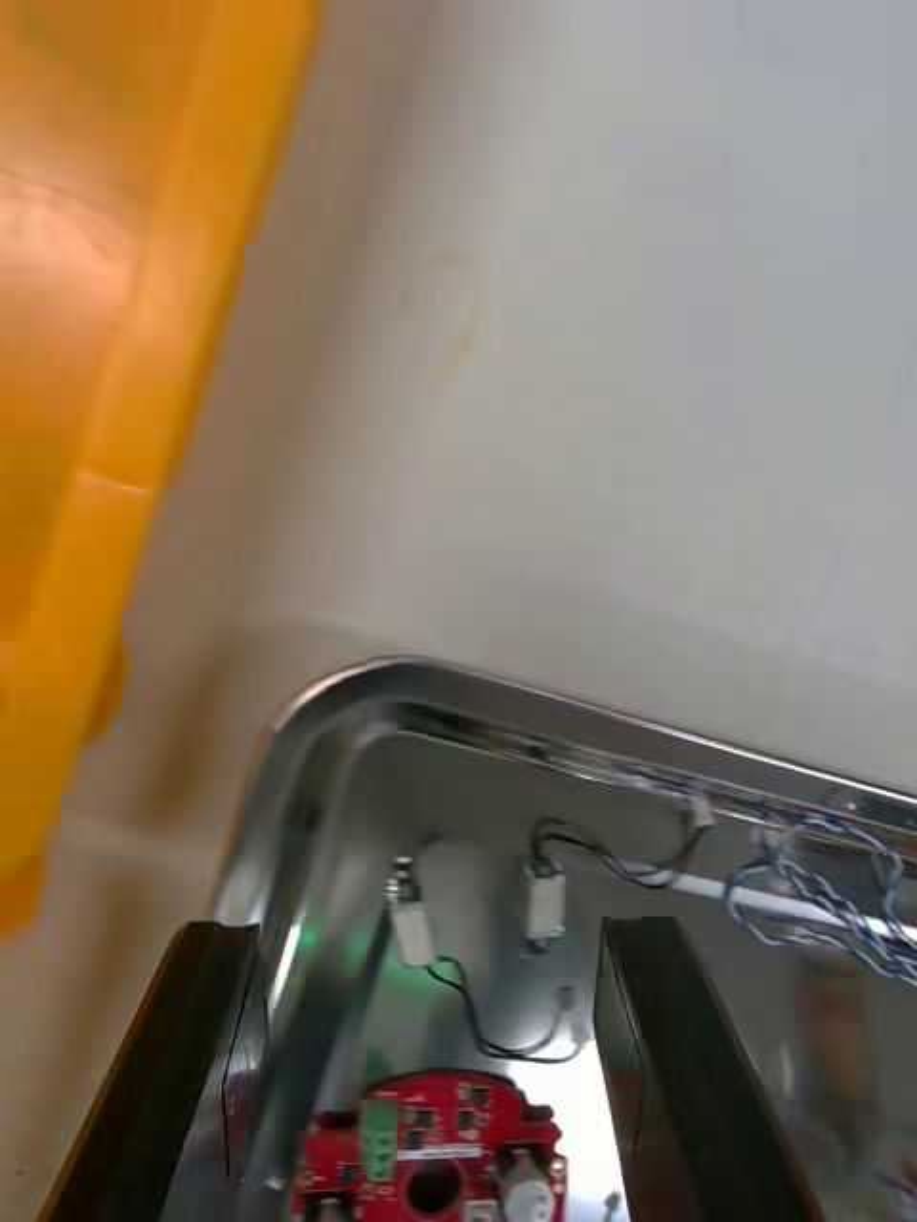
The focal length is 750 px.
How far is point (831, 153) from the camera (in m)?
0.220
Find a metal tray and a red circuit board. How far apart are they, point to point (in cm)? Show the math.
Metal tray: at (323, 821), depth ~ 22.7 cm
Red circuit board: at (444, 1142), depth ~ 24.3 cm
Offset in the image plane ~ 11.7 cm
Depth offset = 24.3 - 22.7 = 1.6 cm
Total distance = sqrt(offset in the image plane**2 + depth offset**2) = sqrt(11.7**2 + 1.6**2) = 11.8 cm
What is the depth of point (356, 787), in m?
0.228
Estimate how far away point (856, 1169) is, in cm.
28.1
